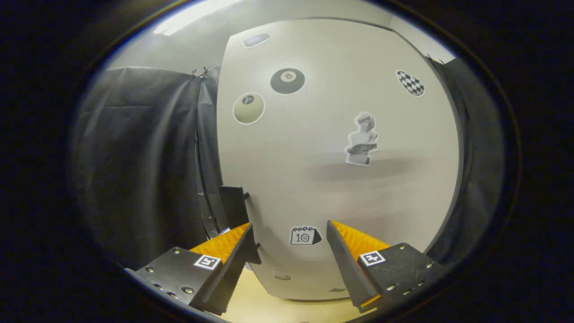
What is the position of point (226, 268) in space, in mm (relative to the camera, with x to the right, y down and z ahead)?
(-41, 75, 66)

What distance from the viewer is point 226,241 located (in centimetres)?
10.3

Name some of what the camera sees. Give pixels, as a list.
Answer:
- calendar sticker [305, 235]
- dark handle [233, 204]
- pale cabinet door [332, 179]
- light wooden tabletop [269, 307]

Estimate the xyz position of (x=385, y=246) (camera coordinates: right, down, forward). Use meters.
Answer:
(0.074, 0.070, 0.080)

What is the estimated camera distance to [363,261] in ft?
0.210

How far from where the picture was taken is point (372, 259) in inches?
2.51

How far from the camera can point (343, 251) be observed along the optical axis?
0.091m

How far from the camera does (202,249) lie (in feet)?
0.269

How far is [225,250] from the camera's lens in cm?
8.8

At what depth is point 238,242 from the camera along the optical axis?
10.4 centimetres

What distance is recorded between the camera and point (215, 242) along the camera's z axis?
0.098m
